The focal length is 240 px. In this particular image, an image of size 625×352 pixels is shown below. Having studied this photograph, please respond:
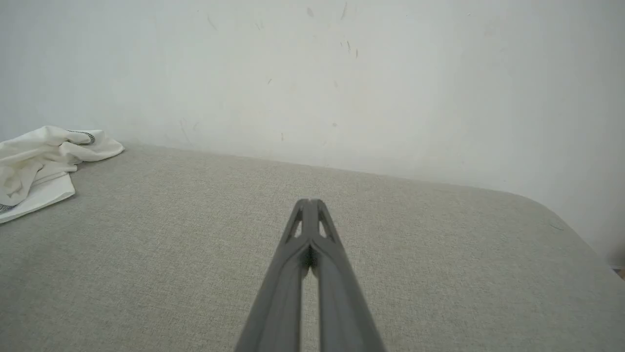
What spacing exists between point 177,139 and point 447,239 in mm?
667

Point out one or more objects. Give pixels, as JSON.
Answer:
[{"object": "garment", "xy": [34, 162]}]

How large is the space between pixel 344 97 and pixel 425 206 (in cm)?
28.3

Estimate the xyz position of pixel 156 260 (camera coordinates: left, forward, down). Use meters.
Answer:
(0.163, 0.253, 0.091)

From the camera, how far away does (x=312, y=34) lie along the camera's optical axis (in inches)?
18.44

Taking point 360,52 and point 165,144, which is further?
point 165,144

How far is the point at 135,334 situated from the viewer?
19.8 centimetres

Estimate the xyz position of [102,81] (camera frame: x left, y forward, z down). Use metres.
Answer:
(0.527, 0.591, -0.237)

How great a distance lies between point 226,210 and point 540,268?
0.416m

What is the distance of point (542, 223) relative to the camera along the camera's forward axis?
38.7 cm

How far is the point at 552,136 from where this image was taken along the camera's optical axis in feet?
1.670

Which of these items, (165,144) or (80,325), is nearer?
(80,325)

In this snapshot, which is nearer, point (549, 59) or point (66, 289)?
point (66, 289)

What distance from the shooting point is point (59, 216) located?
0.974 ft

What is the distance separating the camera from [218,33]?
0.491 meters

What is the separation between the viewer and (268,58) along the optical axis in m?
0.506

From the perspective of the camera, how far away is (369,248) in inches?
11.60

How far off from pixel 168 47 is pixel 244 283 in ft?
1.774
